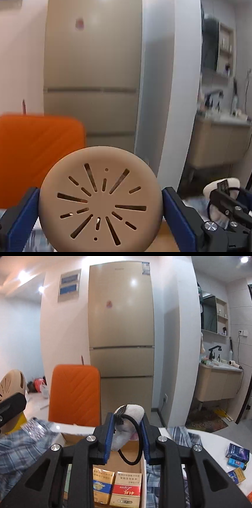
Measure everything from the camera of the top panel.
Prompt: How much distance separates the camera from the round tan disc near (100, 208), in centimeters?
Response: 9.7 centimeters

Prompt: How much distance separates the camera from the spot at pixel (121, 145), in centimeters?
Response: 105.3 centimeters

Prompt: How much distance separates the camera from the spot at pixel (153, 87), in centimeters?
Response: 138.6 centimeters

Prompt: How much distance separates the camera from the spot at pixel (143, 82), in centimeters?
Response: 153.8 centimeters

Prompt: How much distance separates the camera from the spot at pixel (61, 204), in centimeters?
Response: 9.4 centimeters

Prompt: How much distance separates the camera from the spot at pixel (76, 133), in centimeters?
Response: 50.5 centimeters

